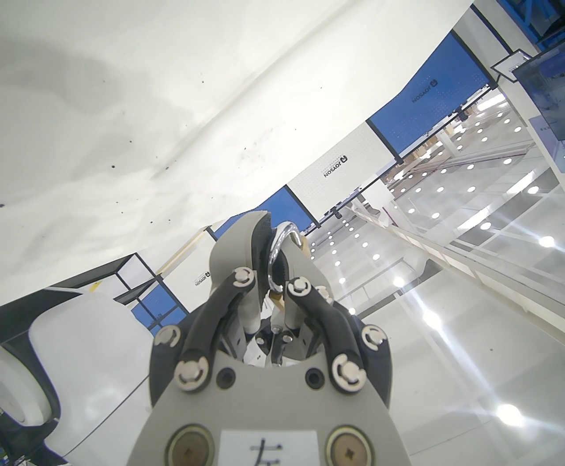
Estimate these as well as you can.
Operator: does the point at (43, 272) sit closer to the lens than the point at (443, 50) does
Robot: yes
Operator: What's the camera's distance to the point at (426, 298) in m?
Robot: roughly 6.10 m
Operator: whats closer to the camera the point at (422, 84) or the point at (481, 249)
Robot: the point at (422, 84)
